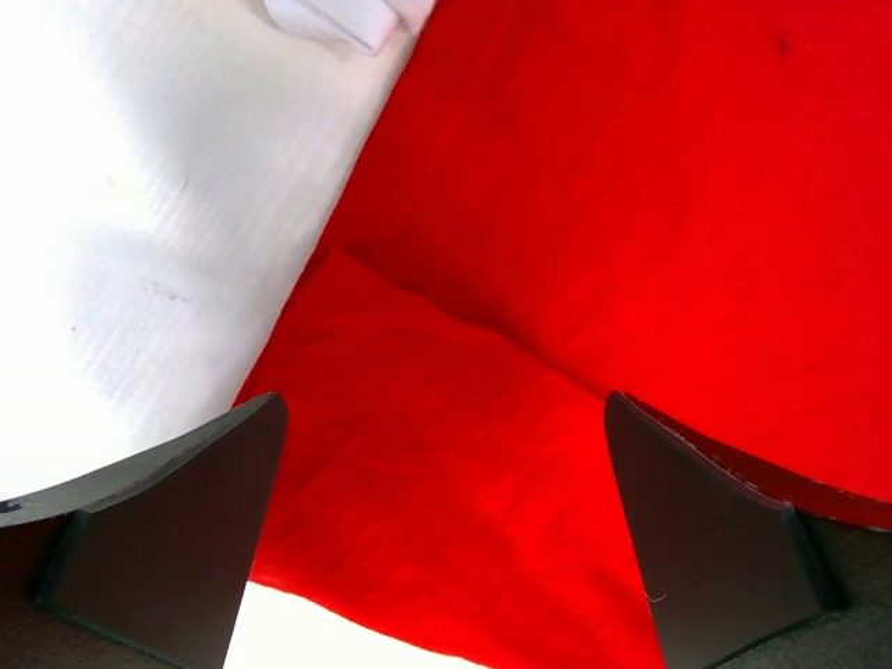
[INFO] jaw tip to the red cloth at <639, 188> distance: 107 millimetres
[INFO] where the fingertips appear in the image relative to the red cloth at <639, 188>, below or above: below
